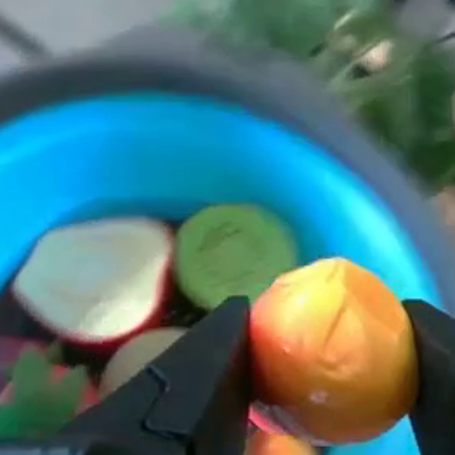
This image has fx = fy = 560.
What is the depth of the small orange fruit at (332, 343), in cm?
9.2
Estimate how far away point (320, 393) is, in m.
0.089
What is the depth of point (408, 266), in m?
0.222
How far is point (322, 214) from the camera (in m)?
0.240
